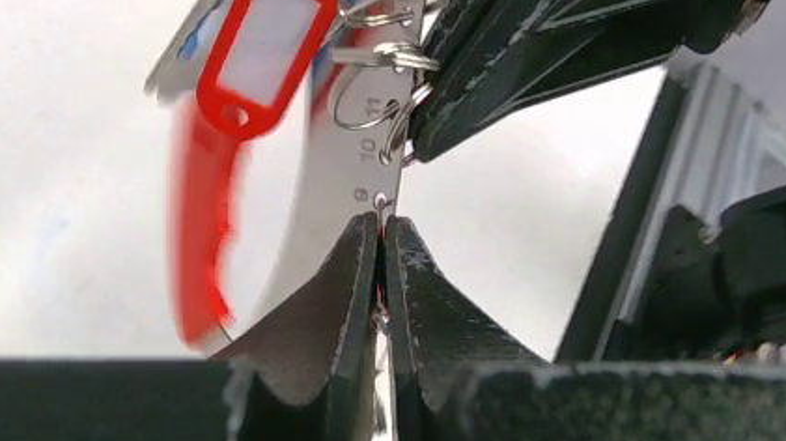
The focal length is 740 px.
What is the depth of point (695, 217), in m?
0.632
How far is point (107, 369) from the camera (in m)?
0.034
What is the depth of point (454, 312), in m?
0.093
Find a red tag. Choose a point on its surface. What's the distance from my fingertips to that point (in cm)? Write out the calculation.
Where the fingertips would meet: at (380, 230), depth ≈ 14.9 cm
Red tag: at (279, 21), depth ≈ 15.9 cm
Forward = object depth - fingertip depth = 15.9 - 14.9 = 1.0 cm
Right of the fingertips ≈ -2.2 cm
Down from the fingertips ≈ -4.4 cm
Distance = √(forward² + right² + down²) = √(1.0² + (-2.2)² + (-4.4)²) = 5.0 cm
